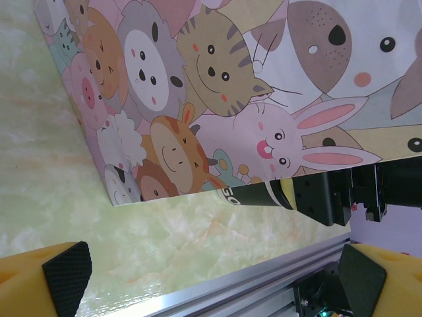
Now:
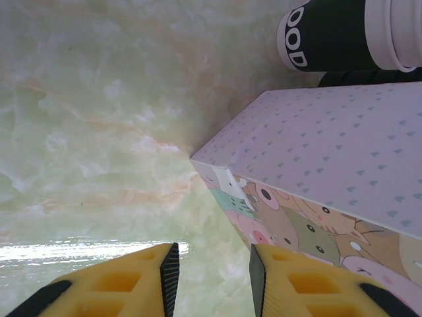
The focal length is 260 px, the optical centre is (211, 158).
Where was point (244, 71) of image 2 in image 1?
hidden
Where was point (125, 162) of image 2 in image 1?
[50, 131]
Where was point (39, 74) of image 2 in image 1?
out of view
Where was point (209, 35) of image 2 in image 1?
hidden
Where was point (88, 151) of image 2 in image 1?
[14, 123]
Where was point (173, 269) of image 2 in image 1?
on the gripper
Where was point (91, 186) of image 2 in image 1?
[23, 151]
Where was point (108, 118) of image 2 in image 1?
[28, 97]
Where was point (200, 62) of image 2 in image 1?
hidden
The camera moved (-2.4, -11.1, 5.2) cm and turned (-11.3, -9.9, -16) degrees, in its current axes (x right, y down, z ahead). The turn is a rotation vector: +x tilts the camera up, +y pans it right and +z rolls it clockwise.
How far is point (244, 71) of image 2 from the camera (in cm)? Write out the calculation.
Same point in image 1: hidden, so can't triangulate
Depth ≈ 25.1 cm
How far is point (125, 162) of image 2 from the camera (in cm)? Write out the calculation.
Same point in image 1: (50, 131)
Lens distortion: small
With the camera's turn undone = (50, 131) rotated by (11.3, 9.9, 16) degrees = (119, 46)
Shift in y = 46 − 162 = -116 px
Pixels from centre = 46 − 158 = -112 px
Depth = (focal length × move down − pixels from centre × move ahead) / shift = (260 × (-11.1) − (-112) × 5.2) / (-116) = (-2886 − (-582.4)) / (-116) = -2303.6 / (-116) = 19.9 cm
